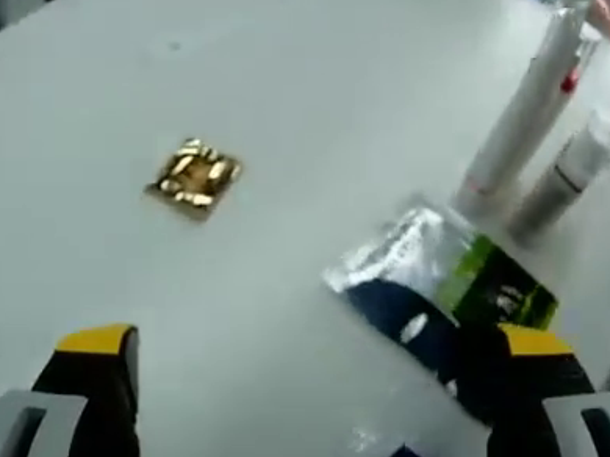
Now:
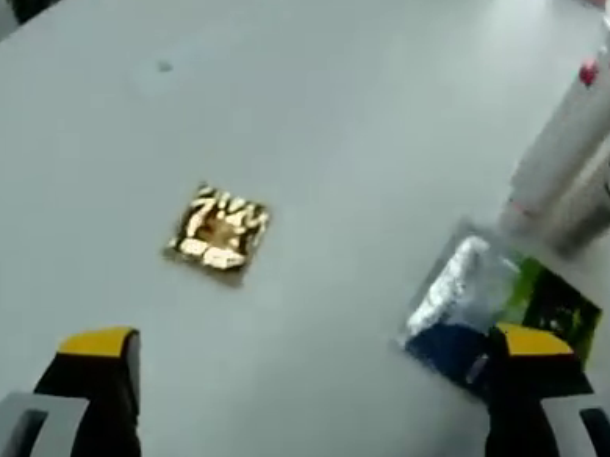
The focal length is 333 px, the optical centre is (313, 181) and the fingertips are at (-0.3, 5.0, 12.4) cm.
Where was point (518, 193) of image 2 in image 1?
[473, 171]
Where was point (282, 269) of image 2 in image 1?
[243, 211]
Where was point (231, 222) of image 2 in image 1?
[207, 170]
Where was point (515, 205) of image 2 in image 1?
[470, 184]
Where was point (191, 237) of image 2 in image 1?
[171, 178]
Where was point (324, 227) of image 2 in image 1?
[286, 182]
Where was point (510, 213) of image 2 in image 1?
[465, 192]
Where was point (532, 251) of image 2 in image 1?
[485, 231]
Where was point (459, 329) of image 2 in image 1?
[398, 287]
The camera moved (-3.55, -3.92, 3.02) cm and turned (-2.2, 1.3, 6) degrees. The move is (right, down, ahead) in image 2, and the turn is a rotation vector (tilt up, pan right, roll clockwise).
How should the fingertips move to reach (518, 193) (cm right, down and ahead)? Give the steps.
Match in image 1: (473, 171)
Lens distortion: too large to triangulate
Depth ≈ 20.9 cm
Right of the camera ≈ 14.9 cm
Down from the camera ≈ 0.9 cm
From the fingertips = (right, down, depth) - fingertips = (14.9, 0.9, 20.9) - (-0.3, 5.0, 12.4) = (15.2, -4.1, 8.5) cm
Between the fingers? no
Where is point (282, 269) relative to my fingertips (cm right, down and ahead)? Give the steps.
Match in image 1: (243, 211)
Lens distortion: small
With the camera's turn undone = (243, 211) rotated by (2.2, -1.3, -6) degrees = (238, 206)
Disparity in y = 206 - 269 = -63 px
Pixels from centre = 206 - 181 = 25 px
Depth = (focal length · move down - pixels from centre · move ahead) / disparity = (333 · (-3.92) - 25 · 3.02) / (-63) = (-1305.36 - 75.5) / (-63) = -1380.86 / (-63) = 21.9 cm
Right of the camera ≈ -2.1 cm
Down from the camera ≈ 5.9 cm
From the fingertips = (right, down, depth) - fingertips = (-2.1, 5.9, 21.9) - (-0.3, 5.0, 12.4) = (-1.8, 0.9, 9.5) cm
Between the fingers? no
